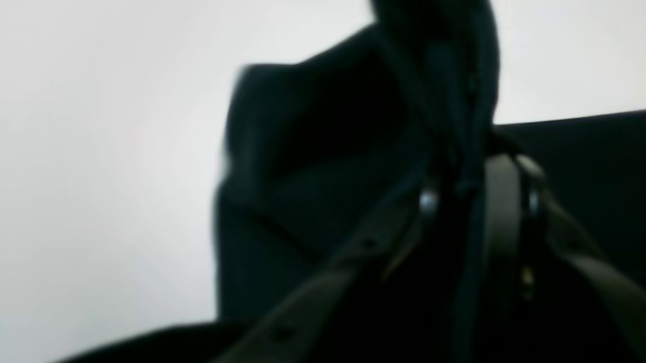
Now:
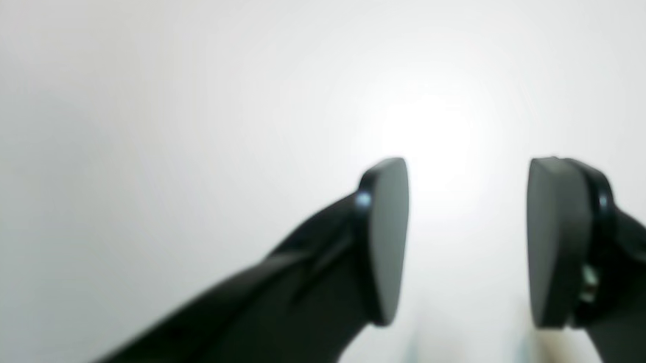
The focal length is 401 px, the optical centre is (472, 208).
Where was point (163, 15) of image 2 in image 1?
out of view
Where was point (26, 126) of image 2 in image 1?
out of view
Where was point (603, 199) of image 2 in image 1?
moved
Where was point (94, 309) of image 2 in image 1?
out of view
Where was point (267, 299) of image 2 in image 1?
on the gripper
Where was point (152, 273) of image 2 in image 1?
out of view
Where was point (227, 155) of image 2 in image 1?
out of view
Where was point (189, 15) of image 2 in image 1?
out of view
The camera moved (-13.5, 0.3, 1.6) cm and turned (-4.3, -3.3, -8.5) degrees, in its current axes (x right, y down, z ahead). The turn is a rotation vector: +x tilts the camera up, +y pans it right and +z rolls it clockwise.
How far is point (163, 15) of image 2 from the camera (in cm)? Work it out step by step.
In image 1: out of view, so can't triangulate
Depth ≈ 23.0 cm
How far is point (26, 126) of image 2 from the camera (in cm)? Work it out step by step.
In image 1: out of view, so can't triangulate
Depth ≈ 20.8 cm
